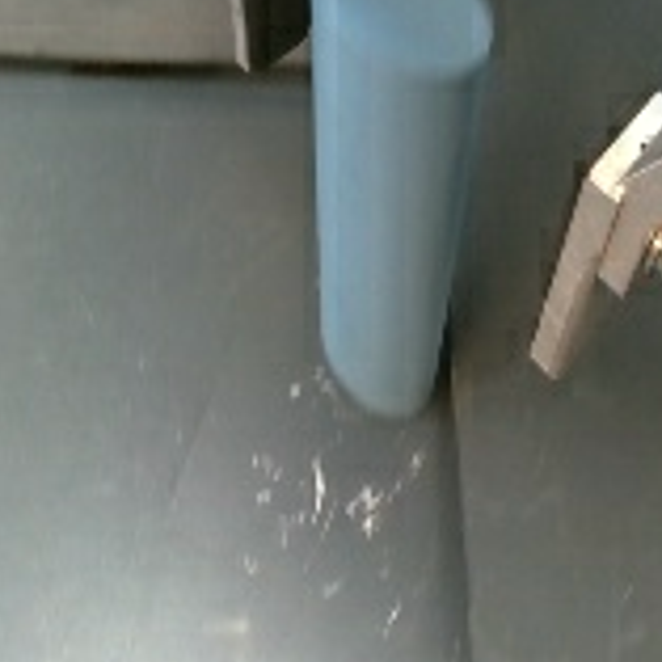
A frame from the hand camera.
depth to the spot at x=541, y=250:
18.6 centimeters.
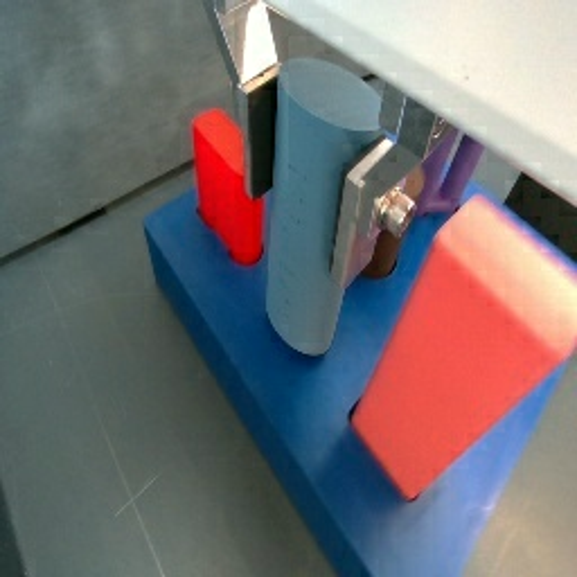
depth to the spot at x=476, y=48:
6.3 centimeters.
